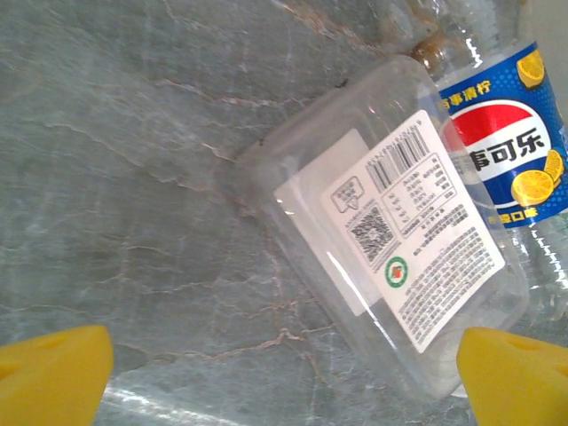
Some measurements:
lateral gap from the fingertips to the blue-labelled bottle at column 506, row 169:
Right: 10.2 centimeters.
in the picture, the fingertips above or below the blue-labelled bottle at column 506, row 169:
Below.
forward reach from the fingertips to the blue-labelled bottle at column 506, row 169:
8.6 centimeters.
